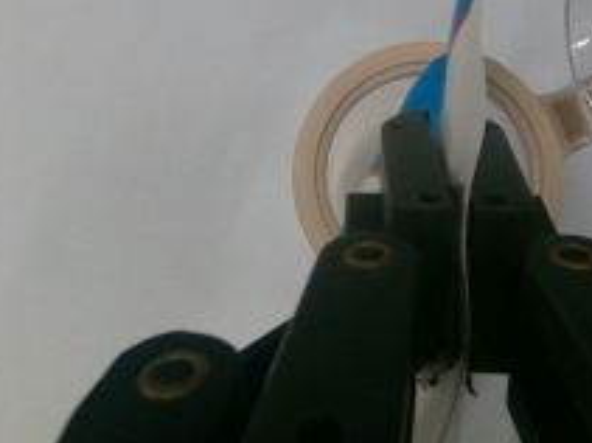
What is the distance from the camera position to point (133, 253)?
27.6 cm

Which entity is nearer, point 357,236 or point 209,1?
point 357,236

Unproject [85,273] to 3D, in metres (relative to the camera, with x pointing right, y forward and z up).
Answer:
(-0.087, 0.278, -0.021)

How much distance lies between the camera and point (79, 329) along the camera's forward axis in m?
0.277

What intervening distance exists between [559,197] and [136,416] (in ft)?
0.476

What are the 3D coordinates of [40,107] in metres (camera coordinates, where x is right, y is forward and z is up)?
(-0.109, 0.281, 0.050)

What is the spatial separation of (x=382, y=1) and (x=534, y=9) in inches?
2.77

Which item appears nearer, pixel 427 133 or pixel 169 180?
pixel 427 133

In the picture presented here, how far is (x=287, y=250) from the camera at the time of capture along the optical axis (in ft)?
0.884

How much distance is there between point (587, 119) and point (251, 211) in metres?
0.153

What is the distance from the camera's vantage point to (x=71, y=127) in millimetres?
280

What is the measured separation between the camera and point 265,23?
0.272 m

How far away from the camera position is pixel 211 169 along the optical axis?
10.76 inches

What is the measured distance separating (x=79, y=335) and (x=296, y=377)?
0.237 metres

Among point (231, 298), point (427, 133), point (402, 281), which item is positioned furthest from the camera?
point (231, 298)

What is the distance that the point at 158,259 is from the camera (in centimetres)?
27.5

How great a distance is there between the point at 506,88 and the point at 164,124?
15.8 cm

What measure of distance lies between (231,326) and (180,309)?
2.3cm

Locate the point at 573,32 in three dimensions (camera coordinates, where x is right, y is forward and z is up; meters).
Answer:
(0.071, 0.144, 0.048)

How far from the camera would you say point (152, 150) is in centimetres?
27.6

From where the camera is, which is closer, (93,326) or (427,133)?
(427,133)

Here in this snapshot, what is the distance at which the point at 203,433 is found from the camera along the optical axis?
0.186 feet

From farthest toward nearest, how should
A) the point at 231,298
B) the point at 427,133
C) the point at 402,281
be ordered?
1. the point at 231,298
2. the point at 427,133
3. the point at 402,281
